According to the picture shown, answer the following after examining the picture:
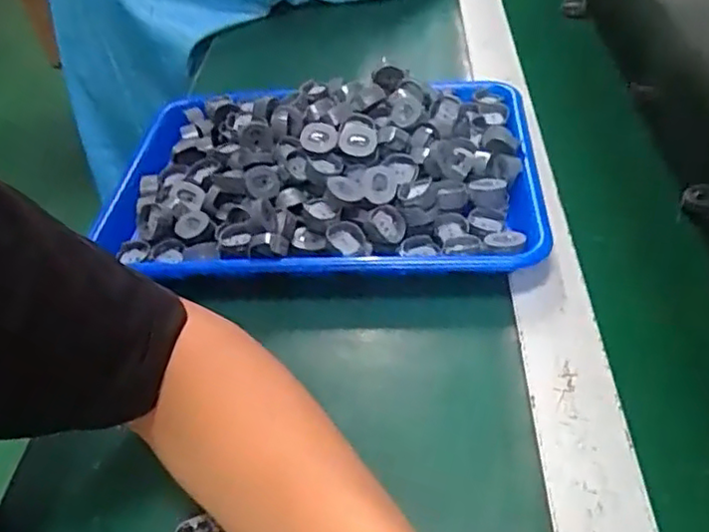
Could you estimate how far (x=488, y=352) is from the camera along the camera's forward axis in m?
0.43

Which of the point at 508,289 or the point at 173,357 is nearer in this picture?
the point at 173,357

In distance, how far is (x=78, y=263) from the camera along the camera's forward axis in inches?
11.93

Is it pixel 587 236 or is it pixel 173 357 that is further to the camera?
pixel 587 236

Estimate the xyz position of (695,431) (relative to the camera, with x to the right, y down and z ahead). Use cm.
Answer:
(21.6, 10.5, 43.5)

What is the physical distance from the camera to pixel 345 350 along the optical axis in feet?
1.49

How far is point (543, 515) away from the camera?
348mm

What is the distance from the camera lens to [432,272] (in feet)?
1.59

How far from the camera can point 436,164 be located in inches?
20.75

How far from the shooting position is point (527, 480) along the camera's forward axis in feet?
1.19

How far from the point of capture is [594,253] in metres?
0.52

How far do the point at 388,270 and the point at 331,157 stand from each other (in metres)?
0.10

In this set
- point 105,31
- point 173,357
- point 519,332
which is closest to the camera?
point 173,357

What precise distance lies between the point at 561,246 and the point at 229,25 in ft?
1.93

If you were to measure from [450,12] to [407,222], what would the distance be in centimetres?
45.8

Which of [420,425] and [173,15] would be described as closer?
[420,425]

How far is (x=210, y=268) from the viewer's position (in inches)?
18.97

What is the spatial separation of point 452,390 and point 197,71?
642 mm

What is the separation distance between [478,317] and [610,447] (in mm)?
122

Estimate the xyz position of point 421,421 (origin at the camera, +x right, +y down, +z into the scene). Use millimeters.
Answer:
(39, 91, 402)

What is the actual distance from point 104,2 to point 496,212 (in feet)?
2.10

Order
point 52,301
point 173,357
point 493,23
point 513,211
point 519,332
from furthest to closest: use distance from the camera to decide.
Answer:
1. point 493,23
2. point 513,211
3. point 519,332
4. point 173,357
5. point 52,301

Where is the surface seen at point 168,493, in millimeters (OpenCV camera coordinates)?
(-100, 123, 371)
